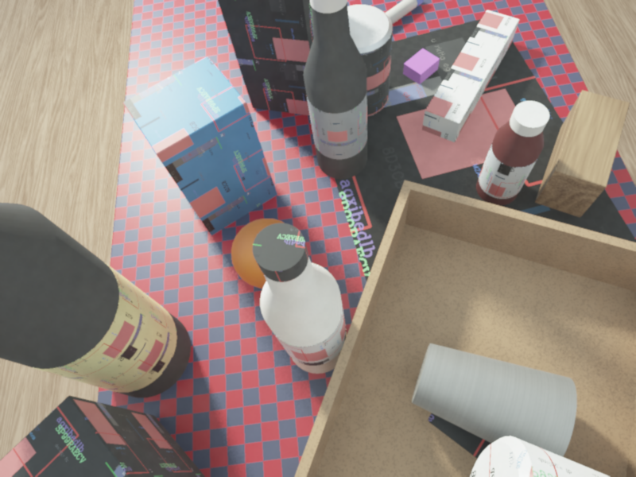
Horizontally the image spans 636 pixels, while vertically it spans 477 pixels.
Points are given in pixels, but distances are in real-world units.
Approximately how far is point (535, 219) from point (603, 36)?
1481 mm

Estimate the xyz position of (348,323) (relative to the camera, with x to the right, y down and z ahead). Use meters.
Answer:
(0.031, 0.086, 0.477)

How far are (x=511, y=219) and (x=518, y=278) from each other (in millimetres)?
79

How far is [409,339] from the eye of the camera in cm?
46.0

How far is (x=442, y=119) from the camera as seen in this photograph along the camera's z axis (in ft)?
1.762

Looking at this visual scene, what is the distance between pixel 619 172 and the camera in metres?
0.521

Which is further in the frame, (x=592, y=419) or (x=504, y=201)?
(x=504, y=201)

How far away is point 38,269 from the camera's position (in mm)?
263

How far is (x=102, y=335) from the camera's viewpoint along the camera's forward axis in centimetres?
32.8

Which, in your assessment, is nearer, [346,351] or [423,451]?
[346,351]

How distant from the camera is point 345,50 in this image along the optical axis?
1.321ft

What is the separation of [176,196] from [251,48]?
19.3cm

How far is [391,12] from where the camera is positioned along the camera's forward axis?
0.642 m

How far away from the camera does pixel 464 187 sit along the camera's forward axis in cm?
53.2

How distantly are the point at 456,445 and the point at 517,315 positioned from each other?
0.452 ft

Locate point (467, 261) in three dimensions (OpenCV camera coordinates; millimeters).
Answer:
(156, 24, 490)

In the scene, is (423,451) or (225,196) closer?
(423,451)
